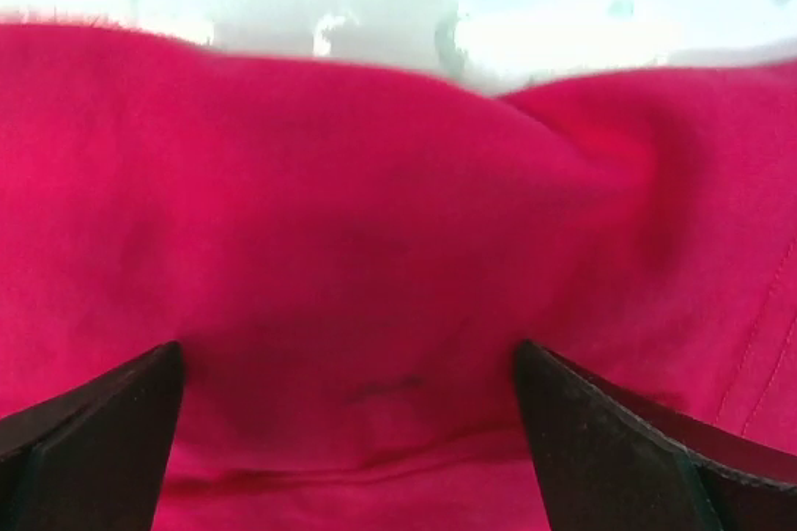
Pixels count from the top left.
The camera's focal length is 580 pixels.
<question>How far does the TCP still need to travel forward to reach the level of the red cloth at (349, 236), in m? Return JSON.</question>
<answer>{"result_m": 0.014}</answer>
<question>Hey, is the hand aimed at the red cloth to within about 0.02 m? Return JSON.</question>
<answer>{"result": false}</answer>
